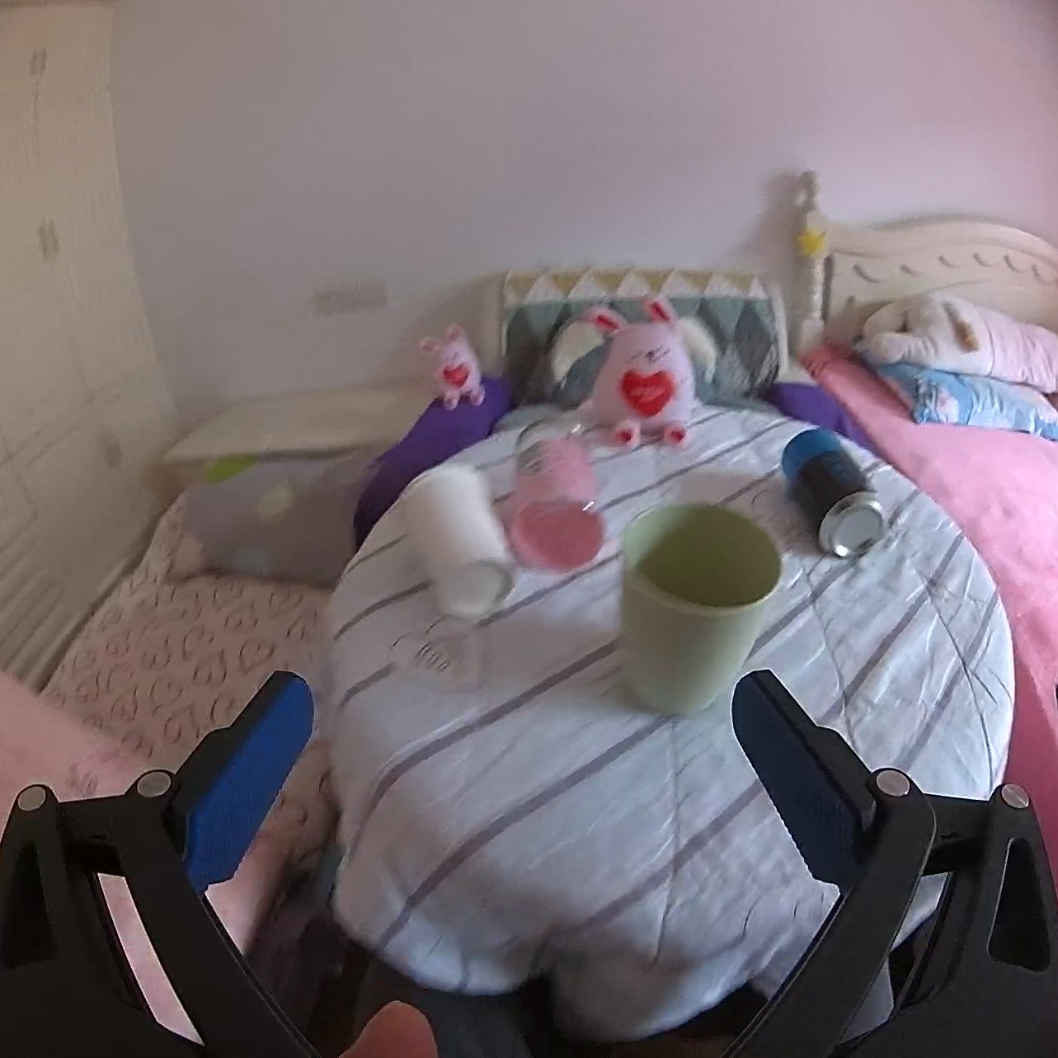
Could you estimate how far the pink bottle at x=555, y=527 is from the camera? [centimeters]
36 cm.
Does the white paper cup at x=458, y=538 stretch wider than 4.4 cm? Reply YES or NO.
YES.
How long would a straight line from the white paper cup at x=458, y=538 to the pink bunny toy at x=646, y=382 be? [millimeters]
292 mm.
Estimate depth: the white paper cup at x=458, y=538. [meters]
0.33 m.
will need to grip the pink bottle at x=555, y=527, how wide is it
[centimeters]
6 cm.
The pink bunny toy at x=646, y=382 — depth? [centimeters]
50 cm.
